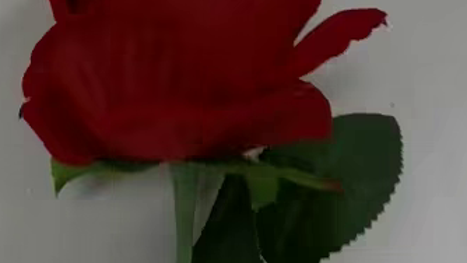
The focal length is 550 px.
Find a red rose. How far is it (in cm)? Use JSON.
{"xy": [151, 30], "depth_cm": 11.5}
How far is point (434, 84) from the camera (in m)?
0.22
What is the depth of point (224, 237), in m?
0.17
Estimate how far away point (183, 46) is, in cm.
11.5
